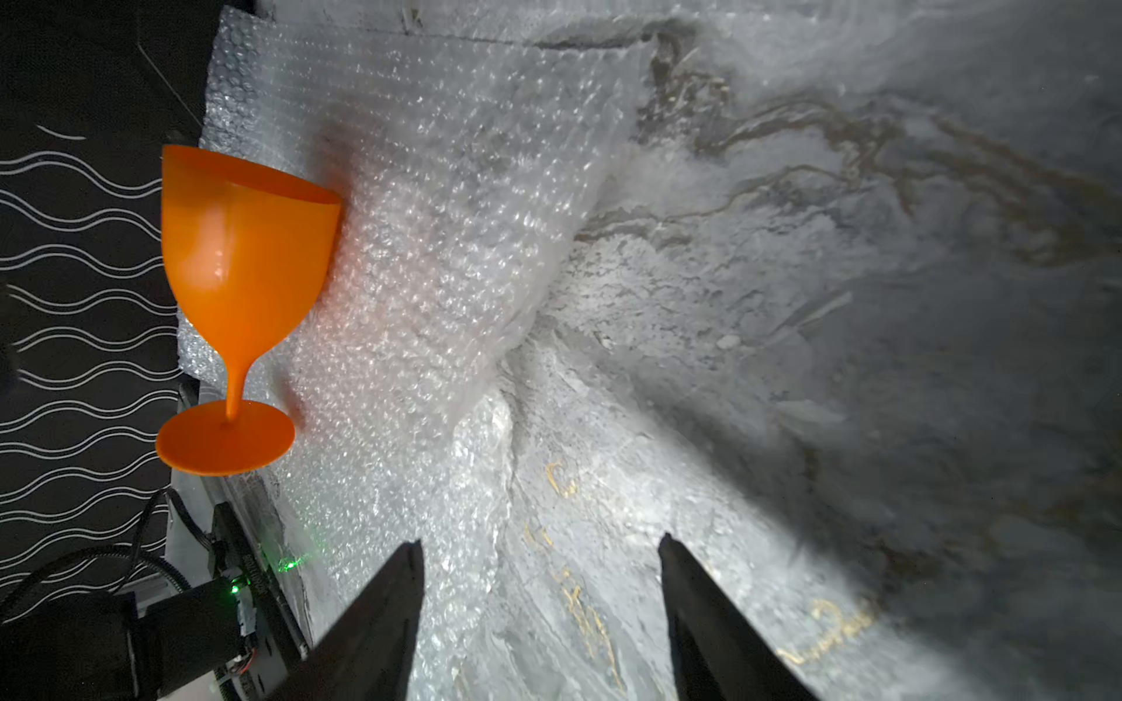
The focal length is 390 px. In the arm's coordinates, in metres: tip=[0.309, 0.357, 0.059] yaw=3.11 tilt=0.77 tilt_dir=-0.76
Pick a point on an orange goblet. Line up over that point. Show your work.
Orange goblet: at (251, 222)
Spot straight below the gripper: (632, 506)
Gap right in the picture ≈ -0.177 m
Gap up in the picture ≈ 0.107 m
Picture right, in the arm's axes = (cos(yaw), sin(yaw)) = (cos(3.11), sin(3.11)) = (-1.000, 0.032)
Picture up, in the arm's axes = (-sin(yaw), cos(yaw)) = (-0.032, -1.000)
Move = gap right × picture right + gap up × picture up = -0.177 × (-1.000, 0.032) + 0.107 × (-0.032, -1.000) = (0.174, -0.113) m
Target = tip + move = (0.309, 0.357) + (0.174, -0.113) = (0.483, 0.244) m
Distance to move = √(0.174² + (-0.113)²) = 0.207 m
Lined up before the move (within 0.02 m)? 0.207 ≥ 0.02, so no
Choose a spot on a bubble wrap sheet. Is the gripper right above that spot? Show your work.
Bubble wrap sheet: at (461, 139)
Spot straight below the gripper: (632, 506)
Gap right in the picture ≈ -0.075 m
Gap up in the picture ≈ 0.135 m
Picture right, in the arm's axes = (cos(yaw), sin(yaw)) = (cos(3.11), sin(3.11)) = (-1.000, 0.032)
Picture up, in the arm's axes = (-sin(yaw), cos(yaw)) = (-0.032, -1.000)
Move = gap right × picture right + gap up × picture up = -0.075 × (-1.000, 0.032) + 0.135 × (-0.032, -1.000) = (0.071, -0.137) m
Target = tip + move = (0.309, 0.357) + (0.071, -0.137) = (0.380, 0.220) m
Distance to move = √(0.071² + (-0.137)²) = 0.154 m
Lined up (within 0.02 m)? 0.154 ≥ 0.02, so no
